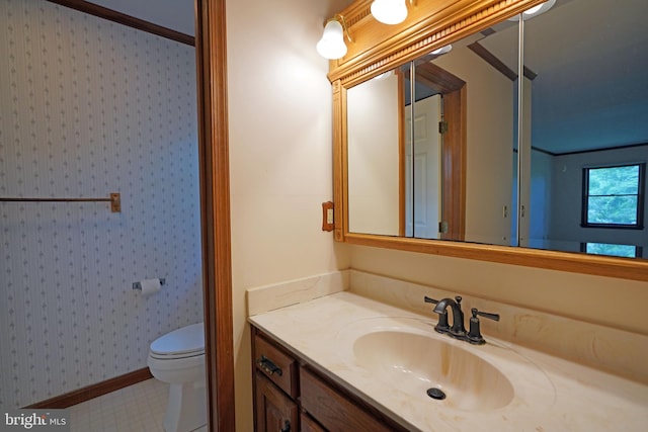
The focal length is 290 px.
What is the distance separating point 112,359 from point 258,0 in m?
2.21

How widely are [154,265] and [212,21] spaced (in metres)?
1.65

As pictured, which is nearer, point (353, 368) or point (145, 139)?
point (353, 368)

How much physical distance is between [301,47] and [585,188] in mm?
1098

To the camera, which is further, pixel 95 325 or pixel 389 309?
pixel 95 325

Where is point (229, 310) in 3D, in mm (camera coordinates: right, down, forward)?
(-342, 341, 1034)

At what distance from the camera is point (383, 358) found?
3.09ft

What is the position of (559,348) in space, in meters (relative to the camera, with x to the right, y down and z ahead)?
(0.65, 0.37, 0.79)

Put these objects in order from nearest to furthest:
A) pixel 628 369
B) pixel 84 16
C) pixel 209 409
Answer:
pixel 628 369, pixel 209 409, pixel 84 16

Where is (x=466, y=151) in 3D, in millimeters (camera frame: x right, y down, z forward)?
(480, -219, 965)

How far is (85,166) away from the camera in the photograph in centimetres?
174

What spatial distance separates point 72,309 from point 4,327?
0.90ft

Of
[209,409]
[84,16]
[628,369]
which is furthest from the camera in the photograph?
[84,16]

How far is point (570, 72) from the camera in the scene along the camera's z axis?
0.75 meters

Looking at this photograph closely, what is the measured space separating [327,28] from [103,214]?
1719 mm

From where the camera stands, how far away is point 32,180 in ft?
5.22

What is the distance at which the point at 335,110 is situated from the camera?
129 cm

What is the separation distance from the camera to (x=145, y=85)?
6.32ft

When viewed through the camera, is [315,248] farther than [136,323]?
No

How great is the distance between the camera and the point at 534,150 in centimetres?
80

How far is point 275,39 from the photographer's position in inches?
44.3

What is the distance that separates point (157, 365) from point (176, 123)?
1.58 m

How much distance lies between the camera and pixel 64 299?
5.50 ft
